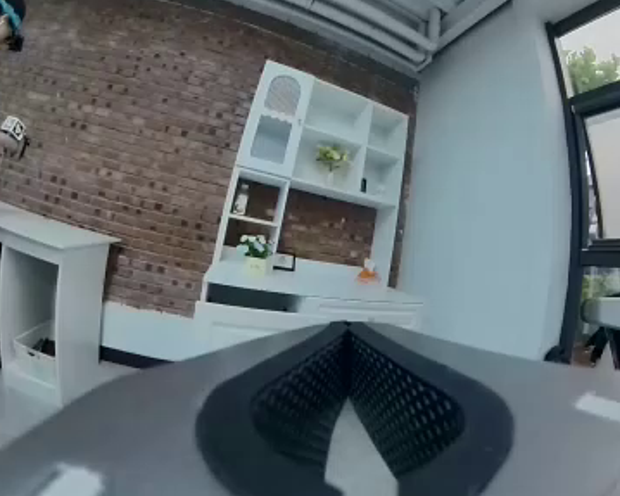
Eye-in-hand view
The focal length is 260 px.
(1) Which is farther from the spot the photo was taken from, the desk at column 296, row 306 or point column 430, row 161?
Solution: point column 430, row 161
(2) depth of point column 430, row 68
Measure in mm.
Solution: 1811
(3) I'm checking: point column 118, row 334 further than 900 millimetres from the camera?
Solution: yes
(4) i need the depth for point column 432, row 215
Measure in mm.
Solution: 1685
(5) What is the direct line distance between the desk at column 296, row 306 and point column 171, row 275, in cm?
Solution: 84.8
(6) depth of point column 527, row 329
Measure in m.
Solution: 0.986
